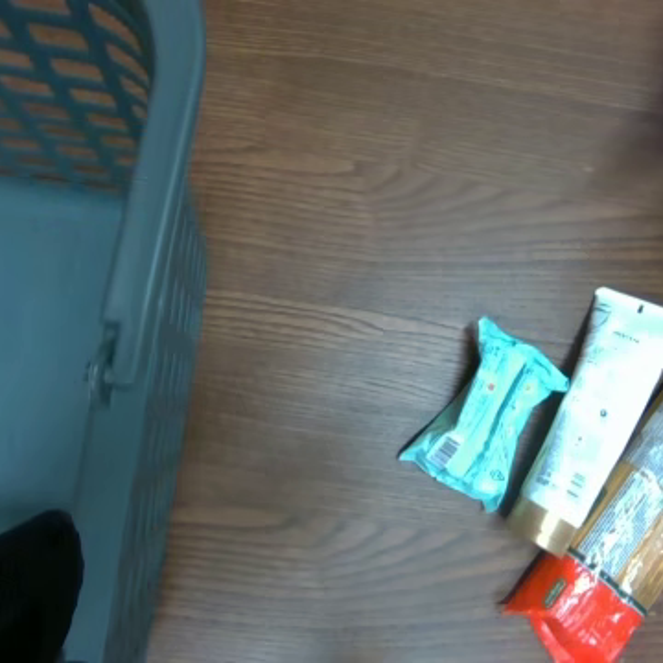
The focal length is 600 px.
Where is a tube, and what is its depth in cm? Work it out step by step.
Location: (638, 330)
Edges: (520, 534), (646, 303)
Apparent span = √((646 - 520)² + (534 - 303)²) = 263 px
Actual span ≈ 20.6 cm
Distance = focal length × actual span / apparent span = 600 × 20.6 / 263 = 47.0 cm
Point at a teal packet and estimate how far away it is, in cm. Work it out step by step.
Location: (463, 450)
Edges: (446, 485), (529, 345)
Apparent span = √((529 - 446)² + (485 - 345)²) = 163 px
Actual span ≈ 12.1 cm
Distance = focal length × actual span / apparent span = 600 × 12.1 / 163 = 44.5 cm
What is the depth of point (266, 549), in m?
0.445
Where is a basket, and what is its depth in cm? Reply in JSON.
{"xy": [0, 242], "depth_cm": 44.0}
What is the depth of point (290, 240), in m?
0.476
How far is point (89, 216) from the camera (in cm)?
44.7
